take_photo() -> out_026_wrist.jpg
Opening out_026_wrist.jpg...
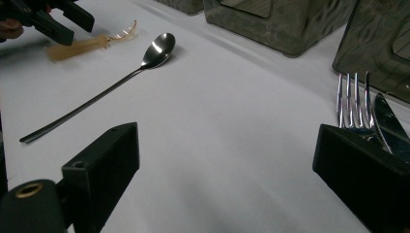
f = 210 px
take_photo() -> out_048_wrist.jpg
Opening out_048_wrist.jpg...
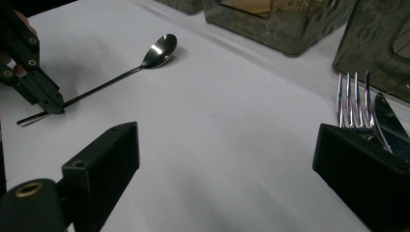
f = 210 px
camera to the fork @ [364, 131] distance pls The estimated depth of the fork @ [364, 131] from the camera is 14.3 cm.
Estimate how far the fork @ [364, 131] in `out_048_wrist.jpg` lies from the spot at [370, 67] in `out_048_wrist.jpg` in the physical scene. The distance of the spot at [370, 67] in `out_048_wrist.jpg` from the fork @ [364, 131] in `out_048_wrist.jpg` is about 5.5 cm.
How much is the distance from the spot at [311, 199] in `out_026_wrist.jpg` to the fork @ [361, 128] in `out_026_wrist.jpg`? In the real scene, the spot at [311, 199] in `out_026_wrist.jpg` and the fork @ [361, 128] in `out_026_wrist.jpg` are separated by 6.5 cm, point to point.
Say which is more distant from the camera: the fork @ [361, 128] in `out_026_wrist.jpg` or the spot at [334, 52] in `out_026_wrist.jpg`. Of the fork @ [361, 128] in `out_026_wrist.jpg` and the spot at [334, 52] in `out_026_wrist.jpg`, the more distant from the viewpoint is the spot at [334, 52] in `out_026_wrist.jpg`.
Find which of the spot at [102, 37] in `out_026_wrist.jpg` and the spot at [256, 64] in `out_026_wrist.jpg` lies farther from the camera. Between the spot at [102, 37] in `out_026_wrist.jpg` and the spot at [256, 64] in `out_026_wrist.jpg`, the more distant from the lens is the spot at [102, 37] in `out_026_wrist.jpg`.
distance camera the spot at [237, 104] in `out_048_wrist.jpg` The spot at [237, 104] in `out_048_wrist.jpg` sits 18.2 cm from the camera.
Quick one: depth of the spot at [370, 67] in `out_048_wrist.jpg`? In camera coordinates, the spot at [370, 67] in `out_048_wrist.jpg` has a depth of 16.2 cm.
